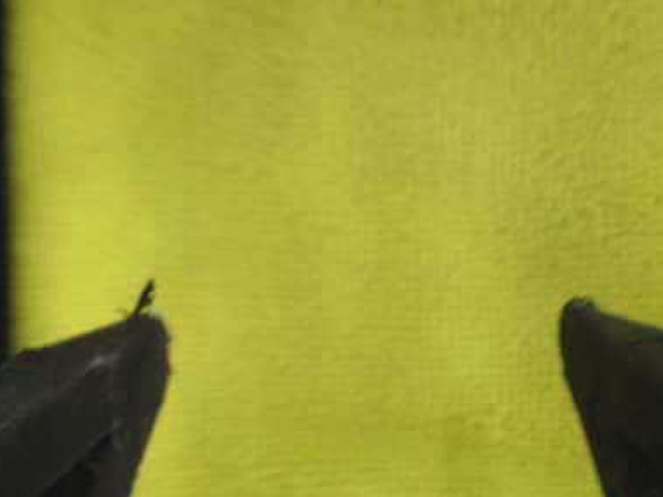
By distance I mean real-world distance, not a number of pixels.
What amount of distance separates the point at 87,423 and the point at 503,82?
106mm

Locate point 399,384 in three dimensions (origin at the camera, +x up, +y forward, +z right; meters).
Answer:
(-0.025, 0.198, 0.012)

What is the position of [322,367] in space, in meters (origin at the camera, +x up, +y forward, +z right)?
(-0.021, 0.199, -0.002)

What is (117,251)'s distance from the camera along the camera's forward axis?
0.206 metres

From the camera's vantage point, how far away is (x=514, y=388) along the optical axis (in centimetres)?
19.6

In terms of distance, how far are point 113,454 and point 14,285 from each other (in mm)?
87

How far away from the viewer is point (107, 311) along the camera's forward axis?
8.09 inches

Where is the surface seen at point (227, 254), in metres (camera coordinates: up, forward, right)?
(-0.001, 0.203, -0.019)

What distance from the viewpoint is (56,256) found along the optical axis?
0.210 meters

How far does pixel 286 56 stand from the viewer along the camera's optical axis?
20.3cm

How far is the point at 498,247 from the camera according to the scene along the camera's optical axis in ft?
0.648

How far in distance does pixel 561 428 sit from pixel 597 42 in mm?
69

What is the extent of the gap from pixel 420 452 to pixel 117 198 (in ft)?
0.238

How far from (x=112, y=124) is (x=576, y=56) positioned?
8.6 centimetres

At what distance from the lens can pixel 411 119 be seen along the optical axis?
0.200 m

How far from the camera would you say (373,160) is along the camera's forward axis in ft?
0.658

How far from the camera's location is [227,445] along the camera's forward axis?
0.202 m
